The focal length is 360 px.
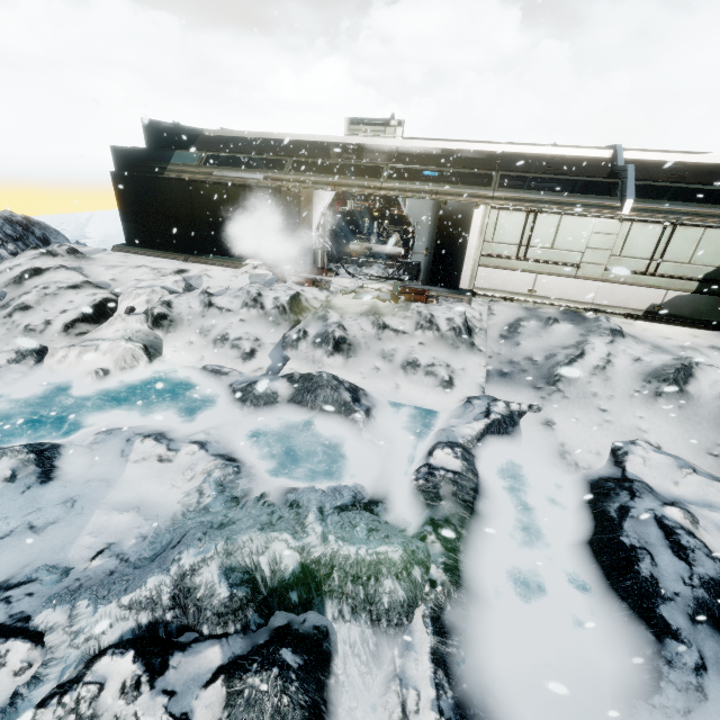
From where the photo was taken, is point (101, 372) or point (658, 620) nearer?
point (658, 620)

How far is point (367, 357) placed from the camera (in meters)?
9.05

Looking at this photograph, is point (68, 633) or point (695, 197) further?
point (695, 197)

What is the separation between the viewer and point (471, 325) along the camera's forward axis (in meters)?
10.4

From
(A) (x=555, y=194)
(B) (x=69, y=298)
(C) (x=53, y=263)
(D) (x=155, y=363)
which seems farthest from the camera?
(C) (x=53, y=263)

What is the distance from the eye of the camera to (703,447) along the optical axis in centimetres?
691

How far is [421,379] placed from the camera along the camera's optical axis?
28.0 ft

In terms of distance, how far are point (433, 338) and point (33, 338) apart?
400 inches

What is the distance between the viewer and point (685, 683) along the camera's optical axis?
12.2 ft

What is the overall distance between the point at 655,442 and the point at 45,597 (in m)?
9.72

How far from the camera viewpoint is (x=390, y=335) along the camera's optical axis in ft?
31.0

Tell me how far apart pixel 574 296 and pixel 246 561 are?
38.3 feet

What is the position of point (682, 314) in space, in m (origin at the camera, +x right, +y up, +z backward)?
(9.66, 1.37, -10.79)

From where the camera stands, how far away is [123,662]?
10.7ft

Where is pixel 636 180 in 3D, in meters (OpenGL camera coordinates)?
(8.71, 5.66, -11.35)

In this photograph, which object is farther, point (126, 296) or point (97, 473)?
point (126, 296)

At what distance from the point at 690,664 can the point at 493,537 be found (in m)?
2.23

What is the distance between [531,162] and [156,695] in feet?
50.2

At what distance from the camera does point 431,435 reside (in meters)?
7.18

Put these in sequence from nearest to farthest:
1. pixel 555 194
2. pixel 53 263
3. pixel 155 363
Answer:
1. pixel 155 363
2. pixel 555 194
3. pixel 53 263

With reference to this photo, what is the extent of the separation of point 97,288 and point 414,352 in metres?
9.56

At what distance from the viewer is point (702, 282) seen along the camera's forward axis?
33.9 feet

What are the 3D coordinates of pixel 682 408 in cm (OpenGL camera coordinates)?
(678, -103, -757)
